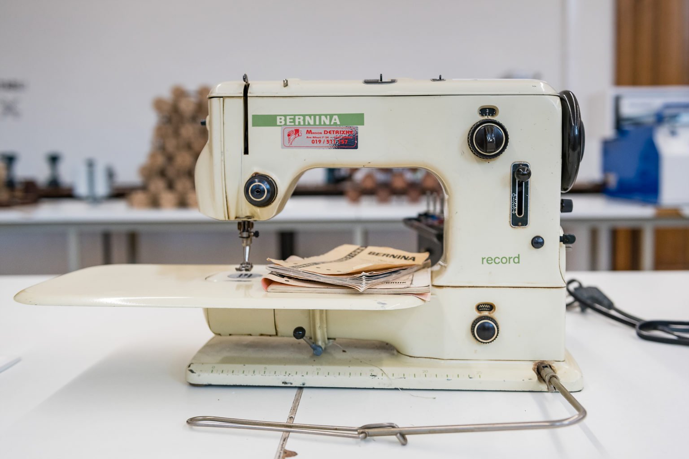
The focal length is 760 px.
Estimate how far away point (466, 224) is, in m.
0.77
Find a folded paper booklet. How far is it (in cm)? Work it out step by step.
Position in the image: (384, 288)
Opposite edges: (264, 285), (429, 285)
Span in the image = 429 - 264 = 165 px
True span ≈ 16.1 cm
Distance = focal length * true span / span in the image = 760 * 16.1 / 165 = 74.2 cm
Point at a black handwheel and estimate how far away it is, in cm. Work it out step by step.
Position in the image: (570, 140)
Opposite edges: (568, 191), (571, 91)
Span in the image = sqrt((571 - 568)^2 + (191 - 91)^2) = 100 px
True span ≈ 9.9 cm
Distance = focal length * true span / span in the image = 760 * 9.9 / 100 = 75.2 cm
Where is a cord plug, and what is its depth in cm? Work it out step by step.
Position in the image: (592, 297)
Opposite edges: (572, 290), (614, 304)
Span in the image = sqrt((614 - 572)^2 + (304 - 290)^2) = 44 px
True span ≈ 5.8 cm
Distance = focal length * true span / span in the image = 760 * 5.8 / 44 = 100.2 cm
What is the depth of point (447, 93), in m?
0.77
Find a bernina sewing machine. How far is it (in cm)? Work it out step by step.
Position in the image: (380, 331)
Opposite edges: (16, 299), (570, 208)
Span in the image = sqrt((570 - 16)^2 + (299 - 208)^2) = 561 px
True span ≈ 56.9 cm
Distance = focal length * true span / span in the image = 760 * 56.9 / 561 = 77.1 cm
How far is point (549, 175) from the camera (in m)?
0.76
